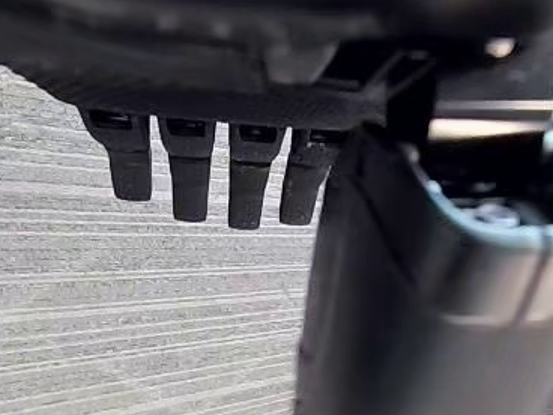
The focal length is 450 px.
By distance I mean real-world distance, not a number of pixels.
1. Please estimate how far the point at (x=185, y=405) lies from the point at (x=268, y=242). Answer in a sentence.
The point at (x=185, y=405) and the point at (x=268, y=242) are 11.8 inches apart.
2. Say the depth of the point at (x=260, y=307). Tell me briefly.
The depth of the point at (x=260, y=307) is 30.7 inches.
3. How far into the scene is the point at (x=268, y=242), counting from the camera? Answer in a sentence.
The range from the camera to the point at (x=268, y=242) is 30.8 inches.
